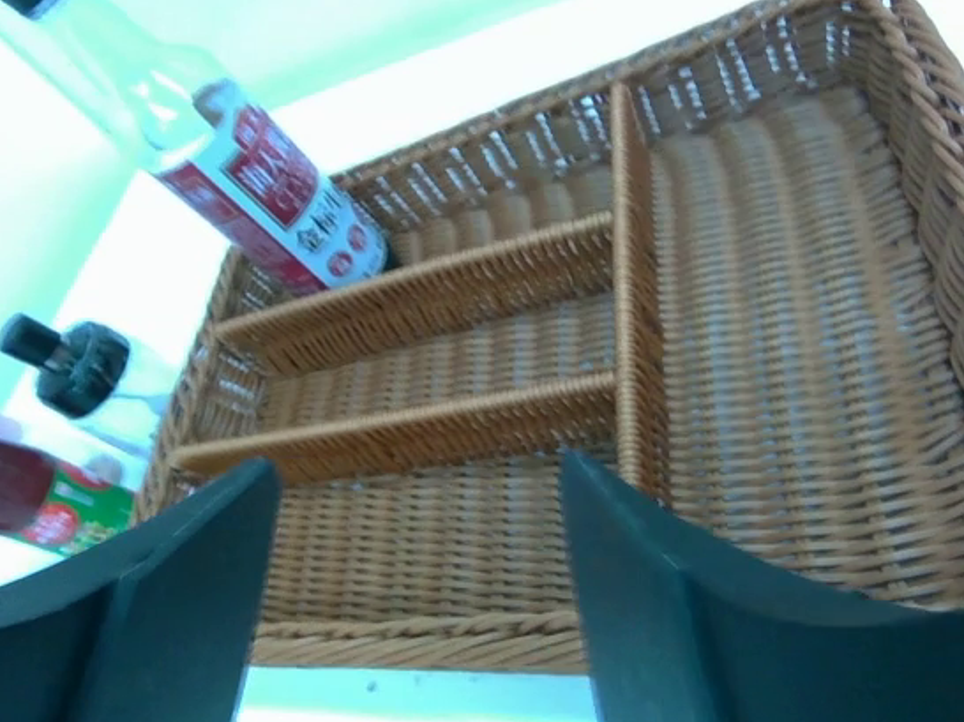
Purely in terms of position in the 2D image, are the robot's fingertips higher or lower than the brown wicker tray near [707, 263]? Lower
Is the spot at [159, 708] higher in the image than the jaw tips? No
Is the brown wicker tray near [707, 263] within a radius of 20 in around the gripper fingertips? Yes
